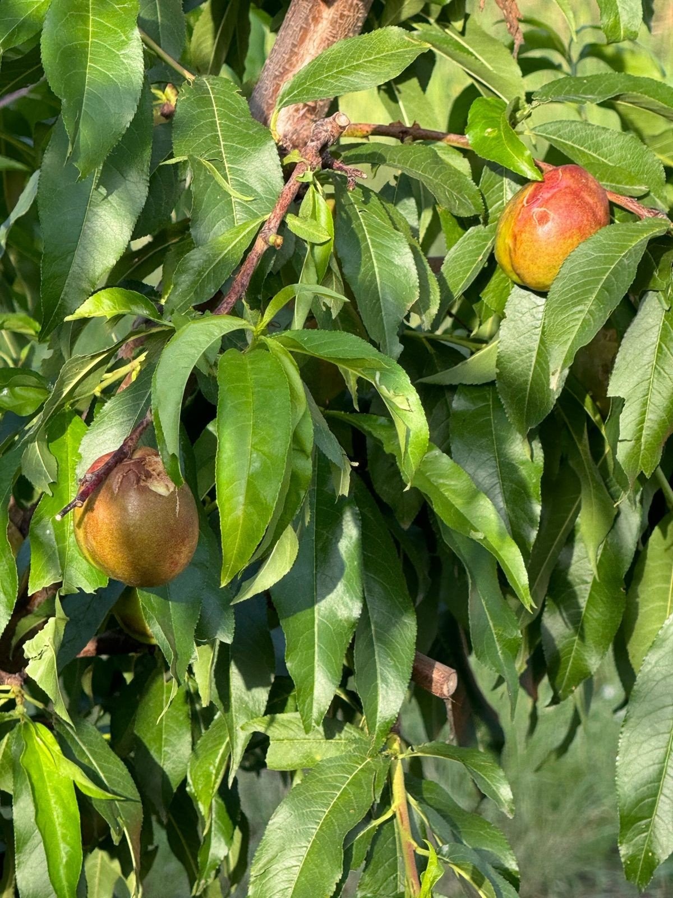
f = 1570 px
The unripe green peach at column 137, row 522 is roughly 2 in across.
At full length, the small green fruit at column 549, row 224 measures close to 2 in.
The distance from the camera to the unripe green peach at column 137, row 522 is 22 in.
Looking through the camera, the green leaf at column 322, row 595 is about 26 in away.
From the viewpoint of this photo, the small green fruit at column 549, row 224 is 26 in away.
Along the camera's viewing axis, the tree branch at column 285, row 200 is 24 in out.
